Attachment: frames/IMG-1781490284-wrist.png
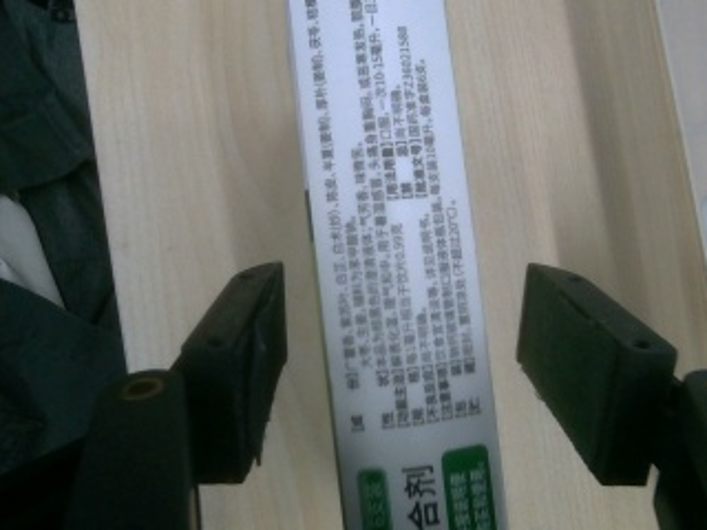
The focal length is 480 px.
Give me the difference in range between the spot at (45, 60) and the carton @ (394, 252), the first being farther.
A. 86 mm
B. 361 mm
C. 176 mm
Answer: C
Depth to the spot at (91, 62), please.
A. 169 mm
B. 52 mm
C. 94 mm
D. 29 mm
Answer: A
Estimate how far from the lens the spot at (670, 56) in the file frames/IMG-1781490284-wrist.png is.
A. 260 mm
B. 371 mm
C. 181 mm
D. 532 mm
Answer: C
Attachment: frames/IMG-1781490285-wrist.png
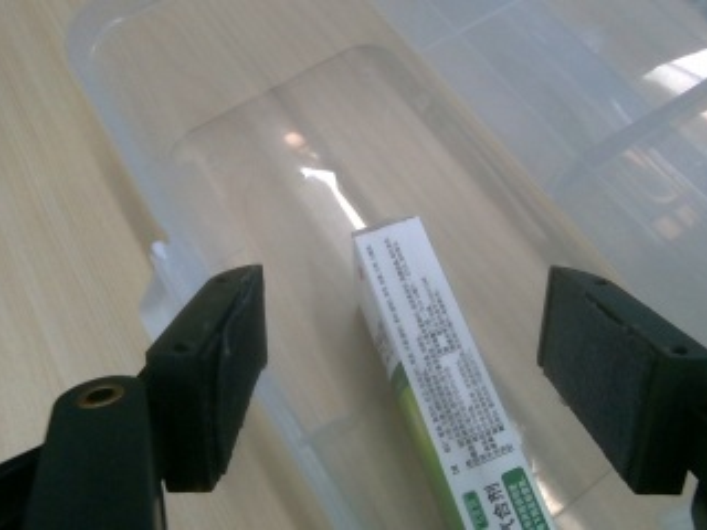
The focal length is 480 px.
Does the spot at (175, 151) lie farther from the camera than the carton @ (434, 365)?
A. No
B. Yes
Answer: B
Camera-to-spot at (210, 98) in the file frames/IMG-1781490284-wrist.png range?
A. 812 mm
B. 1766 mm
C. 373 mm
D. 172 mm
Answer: D
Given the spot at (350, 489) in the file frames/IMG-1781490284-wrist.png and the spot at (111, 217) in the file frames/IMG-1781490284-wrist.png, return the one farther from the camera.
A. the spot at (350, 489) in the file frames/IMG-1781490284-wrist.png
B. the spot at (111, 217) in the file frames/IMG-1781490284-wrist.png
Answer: B
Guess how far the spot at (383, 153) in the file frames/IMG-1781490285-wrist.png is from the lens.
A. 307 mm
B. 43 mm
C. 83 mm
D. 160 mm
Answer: A
